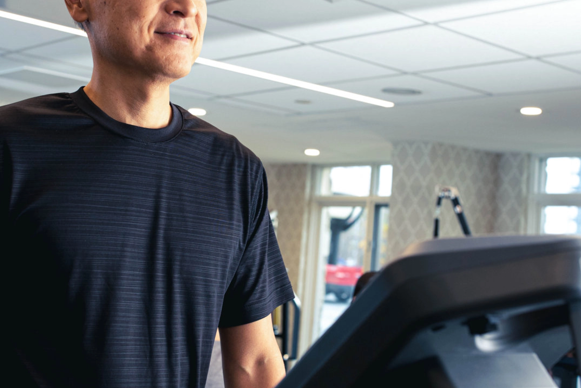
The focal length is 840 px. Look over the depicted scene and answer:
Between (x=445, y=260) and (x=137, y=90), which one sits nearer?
(x=445, y=260)

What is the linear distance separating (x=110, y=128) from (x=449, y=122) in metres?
5.39

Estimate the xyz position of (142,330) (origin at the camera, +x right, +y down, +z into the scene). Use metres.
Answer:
(-0.16, 0.14, 0.88)

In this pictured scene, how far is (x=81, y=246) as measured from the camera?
87 cm

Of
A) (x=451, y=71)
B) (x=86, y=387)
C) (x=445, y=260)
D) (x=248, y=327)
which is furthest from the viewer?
(x=451, y=71)

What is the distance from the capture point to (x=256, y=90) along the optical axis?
17.2ft

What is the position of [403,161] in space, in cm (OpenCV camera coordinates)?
(98, -28, 737)

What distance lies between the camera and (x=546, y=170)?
7860 mm

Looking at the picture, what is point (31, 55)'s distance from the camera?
180 inches

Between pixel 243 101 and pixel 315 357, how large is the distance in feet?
17.5

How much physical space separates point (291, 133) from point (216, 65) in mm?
2758

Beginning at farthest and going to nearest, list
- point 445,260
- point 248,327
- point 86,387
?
point 248,327 > point 86,387 > point 445,260

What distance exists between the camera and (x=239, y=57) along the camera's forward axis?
4306mm

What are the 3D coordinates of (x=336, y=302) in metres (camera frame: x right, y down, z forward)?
(0.53, 1.26, 9.77)

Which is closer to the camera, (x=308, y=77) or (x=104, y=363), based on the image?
(x=104, y=363)

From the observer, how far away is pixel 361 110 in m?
5.83

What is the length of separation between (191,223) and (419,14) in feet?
8.49

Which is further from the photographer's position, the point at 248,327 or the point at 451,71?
the point at 451,71

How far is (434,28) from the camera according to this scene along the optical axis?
3559 millimetres

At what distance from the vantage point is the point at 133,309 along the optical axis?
2.89 feet

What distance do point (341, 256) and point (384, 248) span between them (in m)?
1.03

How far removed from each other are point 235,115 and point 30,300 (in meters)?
5.54

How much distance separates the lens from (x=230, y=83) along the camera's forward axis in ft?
16.6
